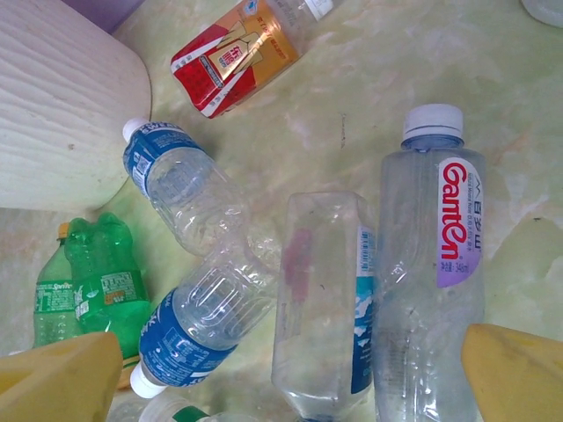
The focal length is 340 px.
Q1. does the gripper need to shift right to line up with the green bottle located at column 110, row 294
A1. no

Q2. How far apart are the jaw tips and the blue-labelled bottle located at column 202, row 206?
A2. approx 17.6cm

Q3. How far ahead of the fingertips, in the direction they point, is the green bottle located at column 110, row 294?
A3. 17.2cm more.

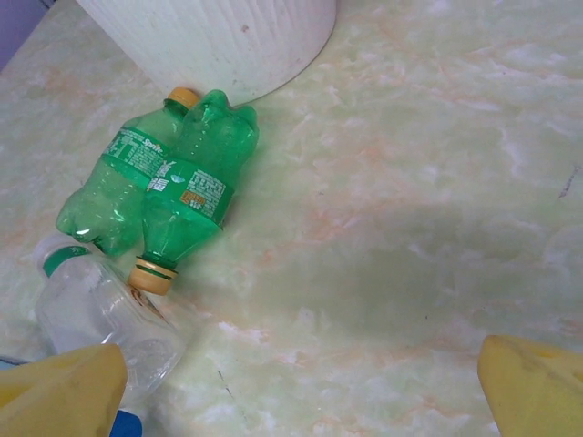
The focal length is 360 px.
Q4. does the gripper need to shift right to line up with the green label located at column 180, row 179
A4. no

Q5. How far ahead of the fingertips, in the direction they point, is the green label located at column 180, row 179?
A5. 17.2cm more.

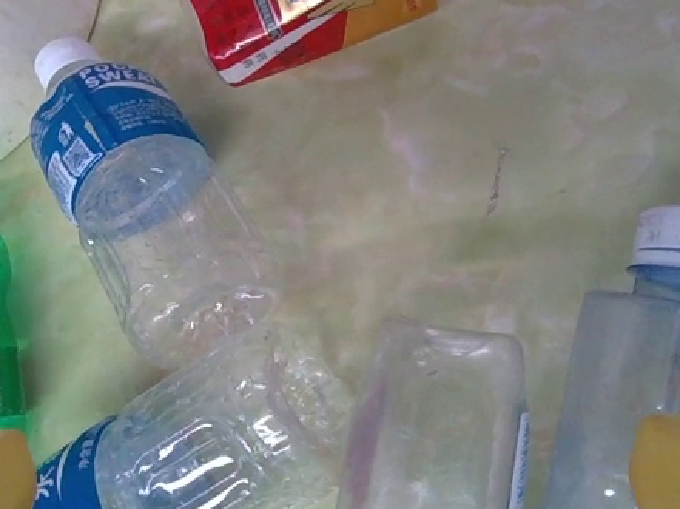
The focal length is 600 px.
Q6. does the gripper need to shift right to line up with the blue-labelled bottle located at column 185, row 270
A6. no

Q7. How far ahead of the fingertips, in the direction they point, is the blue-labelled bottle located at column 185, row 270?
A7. 11.6cm more.

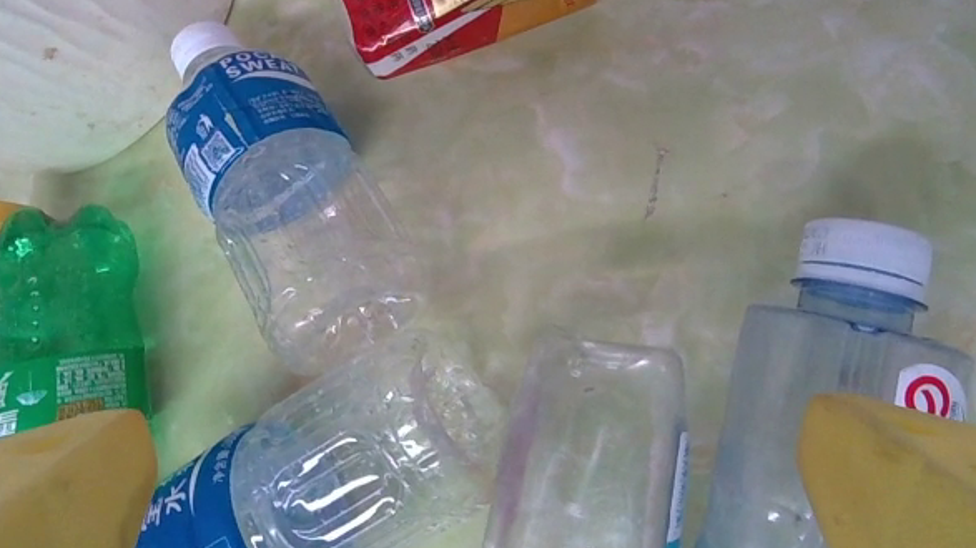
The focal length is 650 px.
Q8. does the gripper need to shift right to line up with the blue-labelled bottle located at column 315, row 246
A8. no

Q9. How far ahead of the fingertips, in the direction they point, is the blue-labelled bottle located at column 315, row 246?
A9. 12.2cm more.

